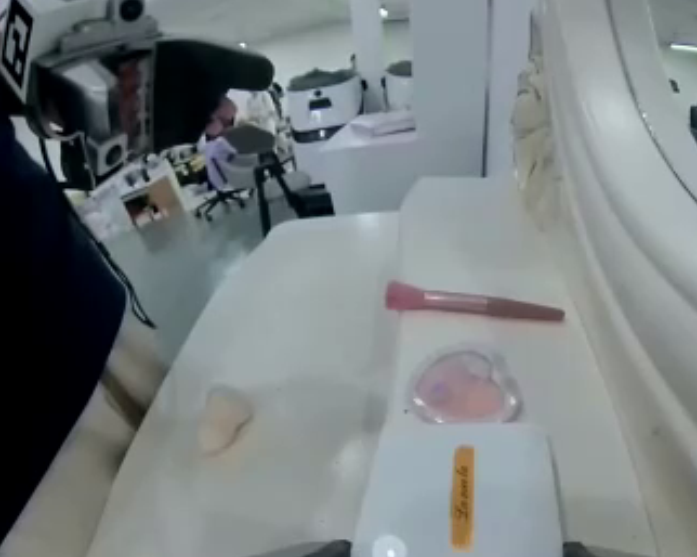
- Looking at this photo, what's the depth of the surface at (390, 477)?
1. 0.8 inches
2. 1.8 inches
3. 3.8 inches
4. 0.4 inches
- 3. 3.8 inches
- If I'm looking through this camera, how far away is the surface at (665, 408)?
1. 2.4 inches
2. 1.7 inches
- 1. 2.4 inches
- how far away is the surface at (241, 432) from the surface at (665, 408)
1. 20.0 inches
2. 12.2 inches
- 2. 12.2 inches
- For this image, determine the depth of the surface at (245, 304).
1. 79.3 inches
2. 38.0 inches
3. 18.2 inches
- 3. 18.2 inches
